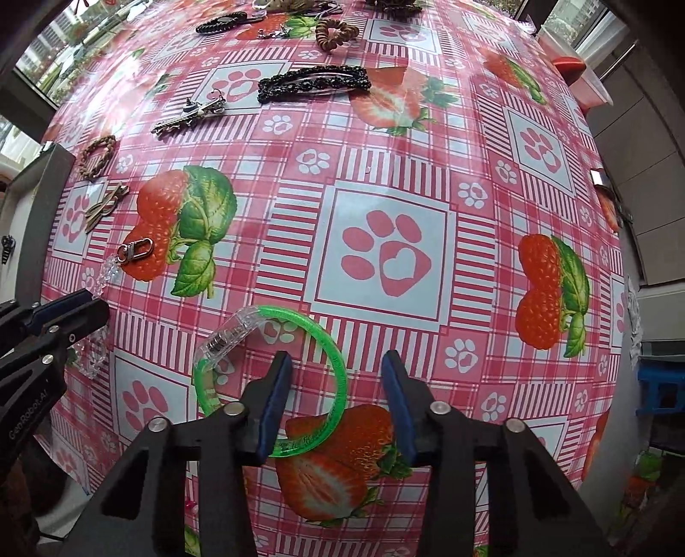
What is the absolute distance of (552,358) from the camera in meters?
0.127

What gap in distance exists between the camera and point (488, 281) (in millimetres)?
131

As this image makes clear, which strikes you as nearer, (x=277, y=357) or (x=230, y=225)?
(x=277, y=357)

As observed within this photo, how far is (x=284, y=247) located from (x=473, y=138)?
0.488 ft

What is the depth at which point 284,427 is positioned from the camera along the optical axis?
0.123m

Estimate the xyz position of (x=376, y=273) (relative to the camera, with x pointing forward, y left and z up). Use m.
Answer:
(0.131, -0.021, 0.010)

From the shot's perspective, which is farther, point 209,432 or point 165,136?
point 165,136

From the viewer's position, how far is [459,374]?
0.413 ft

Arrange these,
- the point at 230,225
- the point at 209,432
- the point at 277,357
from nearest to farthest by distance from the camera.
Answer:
the point at 209,432, the point at 277,357, the point at 230,225

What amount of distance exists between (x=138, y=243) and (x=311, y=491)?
18.4cm

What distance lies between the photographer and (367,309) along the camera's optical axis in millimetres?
129

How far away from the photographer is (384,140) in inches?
5.53

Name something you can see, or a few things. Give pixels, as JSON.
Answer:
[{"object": "translucent green plastic bangle", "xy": [336, 364]}]

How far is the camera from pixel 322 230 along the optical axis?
13.4 cm

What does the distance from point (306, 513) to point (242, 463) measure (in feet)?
0.313

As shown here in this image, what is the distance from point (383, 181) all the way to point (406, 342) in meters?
0.088

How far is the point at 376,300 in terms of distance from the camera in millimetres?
130

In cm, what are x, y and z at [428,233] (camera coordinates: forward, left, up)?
(13.5, -5.1, 3.2)
